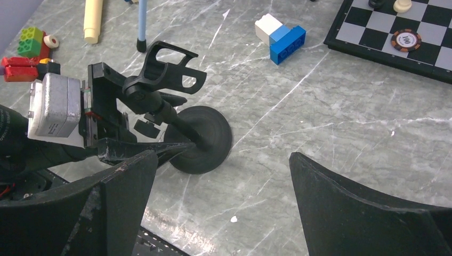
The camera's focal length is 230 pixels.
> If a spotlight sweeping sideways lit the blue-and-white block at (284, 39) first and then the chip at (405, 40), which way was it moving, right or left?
right
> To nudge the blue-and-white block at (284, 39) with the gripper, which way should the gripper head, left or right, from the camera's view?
right
